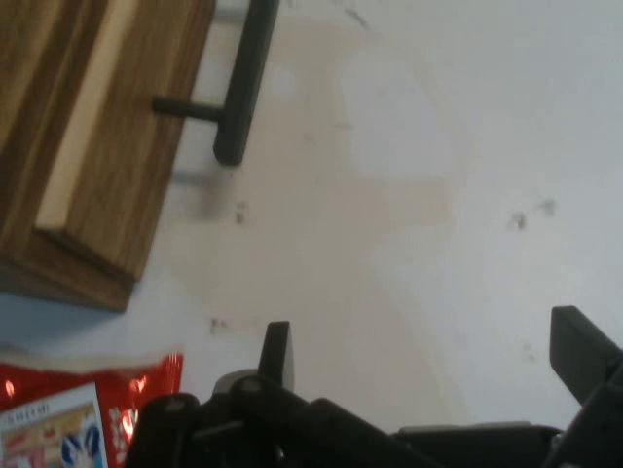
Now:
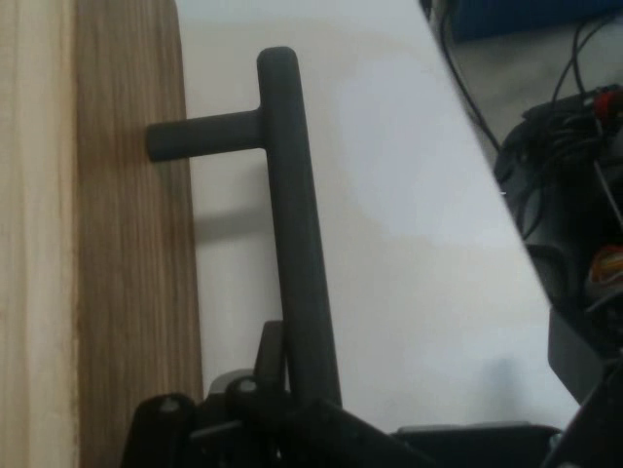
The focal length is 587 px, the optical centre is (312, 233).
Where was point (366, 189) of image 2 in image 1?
[606, 51]
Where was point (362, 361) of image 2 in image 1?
[580, 145]
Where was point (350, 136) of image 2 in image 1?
[603, 18]
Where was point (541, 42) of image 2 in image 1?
out of view
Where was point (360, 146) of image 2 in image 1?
[608, 26]
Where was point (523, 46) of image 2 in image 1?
out of view
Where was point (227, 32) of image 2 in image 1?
out of view
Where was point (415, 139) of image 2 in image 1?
out of view
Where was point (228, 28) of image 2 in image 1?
out of view
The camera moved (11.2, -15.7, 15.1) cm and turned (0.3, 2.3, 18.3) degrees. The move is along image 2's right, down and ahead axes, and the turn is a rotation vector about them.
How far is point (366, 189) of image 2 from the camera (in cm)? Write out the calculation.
In image 1: (606, 51)
Lens distortion: small
With the camera's turn undone = (606, 51) rotated by (-0.3, -2.3, -18.3) degrees = (507, -20)
Disparity in y = -20 - 189 = -209 px
Pixels from centre = -20 - 233 = -253 px
Depth = (focal length · move down - pixels from centre · move ahead) / disparity = (587 · (-15.7) - (-253) · 15.1) / (-209) = (-9215.9 - (-3820.3)) / (-209) = -5395.6 / (-209) = 25.8 cm
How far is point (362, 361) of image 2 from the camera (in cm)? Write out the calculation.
In image 1: (580, 145)
Lens distortion: small
With the camera's turn undone = (580, 145) rotated by (-0.3, -2.3, -18.3) degrees = (512, 75)
Disparity in y = 75 - 361 = -286 px
Pixels from centre = 75 - 233 = -158 px
Depth = (focal length · move down - pixels from centre · move ahead) / disparity = (587 · (-15.7) - (-158) · 15.1) / (-286) = (-9215.9 - (-2385.8)) / (-286) = -6830.1 / (-286) = 23.9 cm
